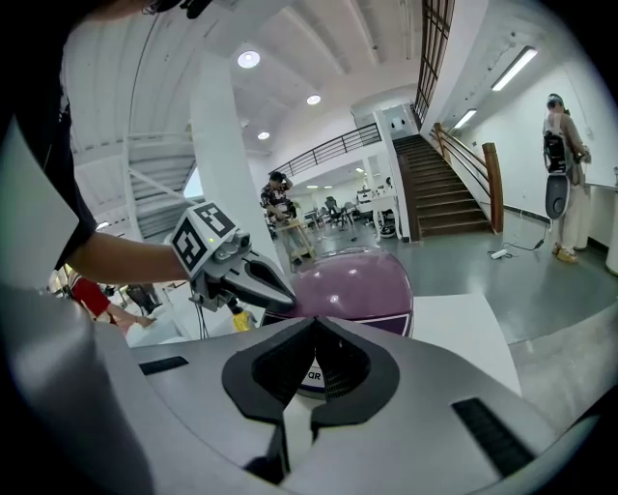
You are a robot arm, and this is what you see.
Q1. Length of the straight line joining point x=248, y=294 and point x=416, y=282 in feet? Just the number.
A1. 5.0

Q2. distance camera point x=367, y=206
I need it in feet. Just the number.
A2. 16.4

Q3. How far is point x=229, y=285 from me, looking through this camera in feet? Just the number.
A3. 0.5

